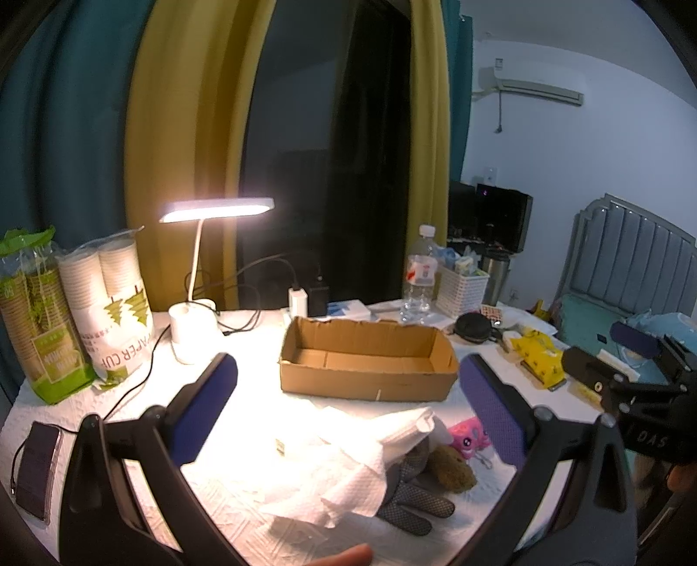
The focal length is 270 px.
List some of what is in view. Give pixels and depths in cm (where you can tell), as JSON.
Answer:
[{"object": "pink toy", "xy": [470, 441], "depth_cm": 26.7}, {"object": "box", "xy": [368, 363], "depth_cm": 45.2}, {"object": "lit desk lamp", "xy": [194, 322], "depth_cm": 41.1}, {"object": "bear", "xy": [451, 467], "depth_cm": 22.2}, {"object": "phone", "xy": [36, 467]}, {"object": "crumpled white paper towel", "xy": [349, 470], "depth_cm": 21.5}]

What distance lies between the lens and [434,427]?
253mm

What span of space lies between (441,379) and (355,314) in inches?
10.51

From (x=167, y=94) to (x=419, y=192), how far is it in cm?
98.5

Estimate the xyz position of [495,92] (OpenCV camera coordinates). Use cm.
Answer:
(129.7, -164.1, 160.8)

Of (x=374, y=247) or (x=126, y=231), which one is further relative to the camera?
(x=374, y=247)

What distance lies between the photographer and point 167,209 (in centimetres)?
22.6

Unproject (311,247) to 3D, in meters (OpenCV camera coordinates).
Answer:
(-0.134, -0.131, 1.029)

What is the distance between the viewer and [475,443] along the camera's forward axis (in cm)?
26.7

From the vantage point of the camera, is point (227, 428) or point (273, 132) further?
point (273, 132)

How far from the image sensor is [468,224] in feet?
5.823

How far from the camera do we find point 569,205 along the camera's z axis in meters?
1.489

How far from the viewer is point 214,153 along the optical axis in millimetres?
530

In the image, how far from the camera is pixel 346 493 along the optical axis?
179mm

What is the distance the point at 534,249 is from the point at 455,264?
5.730 ft

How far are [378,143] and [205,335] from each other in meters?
1.038

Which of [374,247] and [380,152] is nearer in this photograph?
[380,152]

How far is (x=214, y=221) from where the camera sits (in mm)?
584
